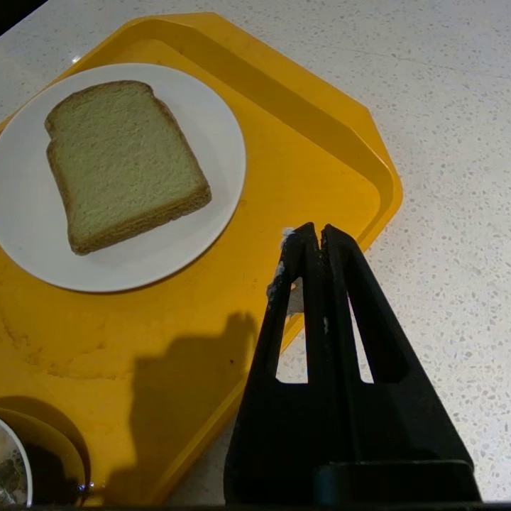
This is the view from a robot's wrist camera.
| the pale green squarish bread slice located at (122, 160) physical width | 0.10 meters |
